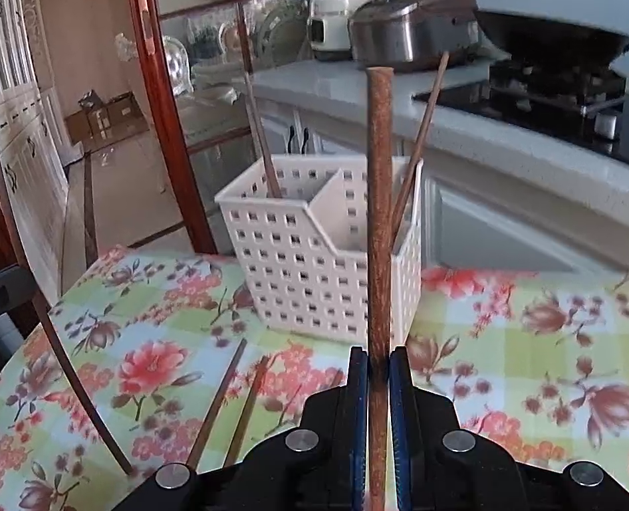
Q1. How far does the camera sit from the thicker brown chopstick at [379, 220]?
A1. 105 mm, roughly.

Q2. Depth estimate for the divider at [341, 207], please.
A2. Depth: 360 mm.

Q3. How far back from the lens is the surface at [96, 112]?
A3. Around 4820 mm.

